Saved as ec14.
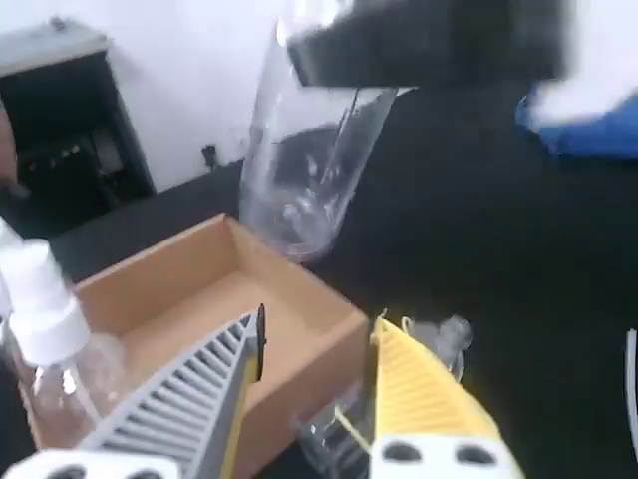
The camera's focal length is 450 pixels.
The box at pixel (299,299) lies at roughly 30.4 centimeters from the camera.
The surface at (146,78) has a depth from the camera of 149.1 centimeters.
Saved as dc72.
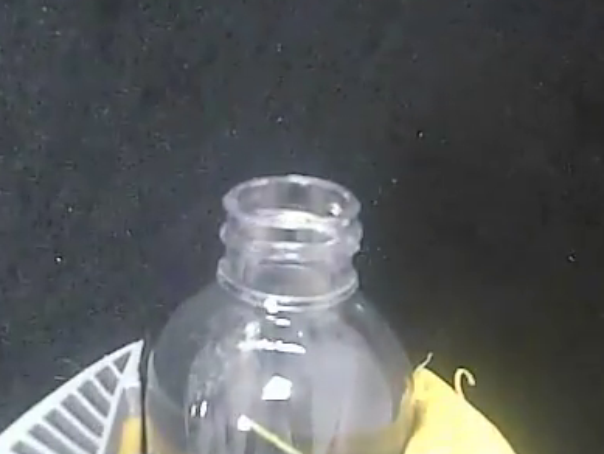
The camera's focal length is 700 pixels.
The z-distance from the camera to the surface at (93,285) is 17.0 centimeters.
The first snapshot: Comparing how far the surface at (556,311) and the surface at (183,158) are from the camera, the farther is the surface at (183,158).
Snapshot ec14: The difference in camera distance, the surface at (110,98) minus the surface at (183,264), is 117.8 centimeters.
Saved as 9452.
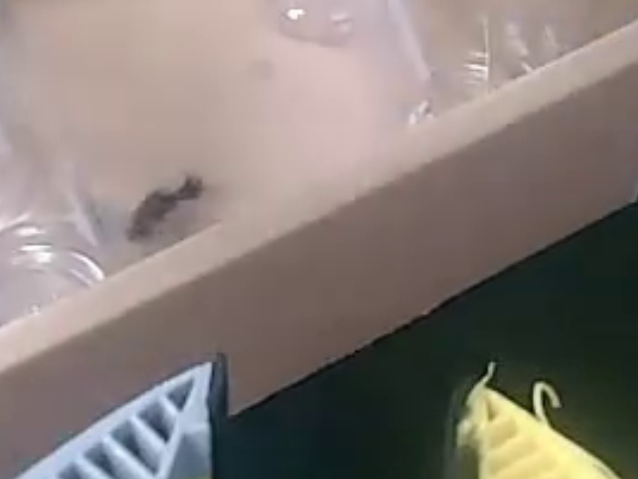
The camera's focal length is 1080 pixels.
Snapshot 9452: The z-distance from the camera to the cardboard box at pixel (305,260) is 17.9 centimeters.
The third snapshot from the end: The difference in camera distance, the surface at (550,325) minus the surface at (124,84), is -122.1 centimeters.
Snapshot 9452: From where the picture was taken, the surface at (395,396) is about 21.4 centimeters away.
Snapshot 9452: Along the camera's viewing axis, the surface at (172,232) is 23.5 centimeters out.
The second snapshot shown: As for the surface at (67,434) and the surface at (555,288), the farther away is the surface at (555,288).
